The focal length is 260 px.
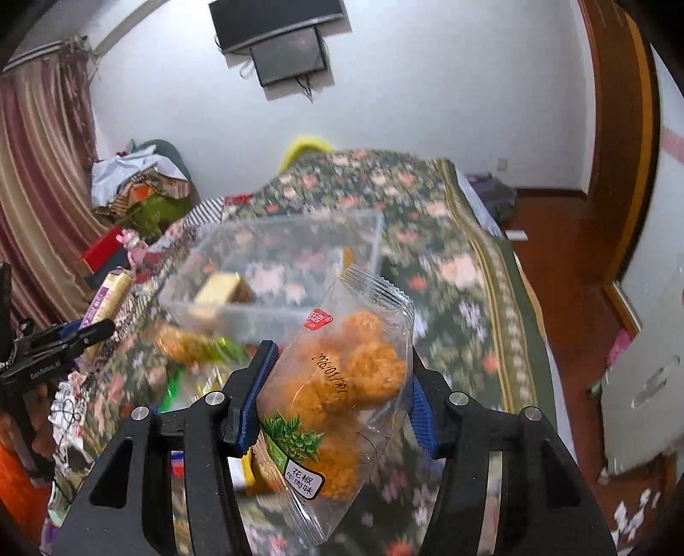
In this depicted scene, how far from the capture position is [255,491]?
0.159 metres

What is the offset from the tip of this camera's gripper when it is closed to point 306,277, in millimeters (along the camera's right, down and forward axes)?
(-39, -45, 233)

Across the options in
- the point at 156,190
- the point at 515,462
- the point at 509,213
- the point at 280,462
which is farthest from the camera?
the point at 156,190

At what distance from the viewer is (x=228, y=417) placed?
0.226ft

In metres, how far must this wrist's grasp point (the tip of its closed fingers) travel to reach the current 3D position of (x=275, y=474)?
0.123

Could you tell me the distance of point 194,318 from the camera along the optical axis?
0.292 meters

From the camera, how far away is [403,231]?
48.0 centimetres

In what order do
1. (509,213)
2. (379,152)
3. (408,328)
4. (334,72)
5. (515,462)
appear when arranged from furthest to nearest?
(509,213) > (334,72) > (379,152) > (408,328) > (515,462)

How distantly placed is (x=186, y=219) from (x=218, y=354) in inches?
45.00

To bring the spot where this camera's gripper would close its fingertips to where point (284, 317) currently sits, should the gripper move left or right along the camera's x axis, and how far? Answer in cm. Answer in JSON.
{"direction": "left", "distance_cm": 4.5}

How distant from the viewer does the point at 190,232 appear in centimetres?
108.6

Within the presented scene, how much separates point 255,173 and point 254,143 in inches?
8.35

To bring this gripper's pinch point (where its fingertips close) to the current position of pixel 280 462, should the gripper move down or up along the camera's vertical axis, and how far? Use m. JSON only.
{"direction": "down", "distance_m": 0.019}

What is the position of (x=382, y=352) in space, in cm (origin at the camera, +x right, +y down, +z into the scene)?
(1.6, 2.3, 8.6)

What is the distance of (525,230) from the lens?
1238 millimetres

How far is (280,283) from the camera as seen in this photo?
1.196 feet

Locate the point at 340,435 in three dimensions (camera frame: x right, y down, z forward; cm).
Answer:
(0.2, 4.6, 7.1)

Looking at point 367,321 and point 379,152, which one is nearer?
point 367,321

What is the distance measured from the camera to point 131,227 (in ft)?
4.432

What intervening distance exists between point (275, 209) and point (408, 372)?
24.40 inches

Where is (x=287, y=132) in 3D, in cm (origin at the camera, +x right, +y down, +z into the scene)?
(-29.3, -94.0, 143.5)

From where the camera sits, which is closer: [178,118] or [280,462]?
[280,462]

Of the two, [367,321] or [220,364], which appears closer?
[367,321]

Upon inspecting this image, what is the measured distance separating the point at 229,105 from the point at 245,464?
5.926 ft

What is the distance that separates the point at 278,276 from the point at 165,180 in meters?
1.606

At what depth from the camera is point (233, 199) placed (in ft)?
3.610

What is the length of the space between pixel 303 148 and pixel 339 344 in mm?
1662
